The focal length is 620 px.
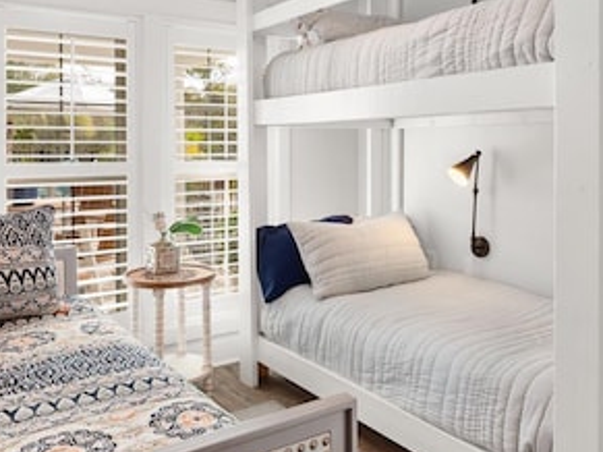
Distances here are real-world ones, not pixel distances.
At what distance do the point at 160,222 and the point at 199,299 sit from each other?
773 mm

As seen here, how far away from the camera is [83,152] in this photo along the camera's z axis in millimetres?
3198

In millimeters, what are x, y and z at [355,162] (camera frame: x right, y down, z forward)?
(363, -431, 4105)

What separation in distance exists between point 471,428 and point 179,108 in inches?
90.4

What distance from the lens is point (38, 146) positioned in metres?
3.08

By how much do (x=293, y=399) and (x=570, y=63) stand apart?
209 cm

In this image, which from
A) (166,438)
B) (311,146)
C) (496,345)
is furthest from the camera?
(311,146)

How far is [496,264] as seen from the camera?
125 inches

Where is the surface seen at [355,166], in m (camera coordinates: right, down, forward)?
(0.36, -0.40, 4.11)

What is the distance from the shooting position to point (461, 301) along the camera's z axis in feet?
8.94

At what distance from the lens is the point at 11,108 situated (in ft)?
9.83

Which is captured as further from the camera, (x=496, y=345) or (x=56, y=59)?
(x=56, y=59)

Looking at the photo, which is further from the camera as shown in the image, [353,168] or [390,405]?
[353,168]

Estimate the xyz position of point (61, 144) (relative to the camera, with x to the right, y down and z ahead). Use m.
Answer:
(-1.20, -0.42, 3.13)

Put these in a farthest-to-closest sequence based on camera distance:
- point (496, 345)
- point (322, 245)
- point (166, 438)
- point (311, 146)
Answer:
point (311, 146) → point (322, 245) → point (496, 345) → point (166, 438)

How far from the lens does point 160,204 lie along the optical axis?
3414 millimetres

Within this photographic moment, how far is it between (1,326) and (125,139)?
1.34 metres

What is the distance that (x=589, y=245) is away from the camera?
5.12 ft

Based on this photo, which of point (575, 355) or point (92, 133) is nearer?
point (575, 355)

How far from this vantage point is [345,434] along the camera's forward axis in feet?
4.03

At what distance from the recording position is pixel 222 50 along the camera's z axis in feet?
11.8

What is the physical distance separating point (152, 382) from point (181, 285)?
110 centimetres

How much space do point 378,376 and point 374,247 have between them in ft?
2.55
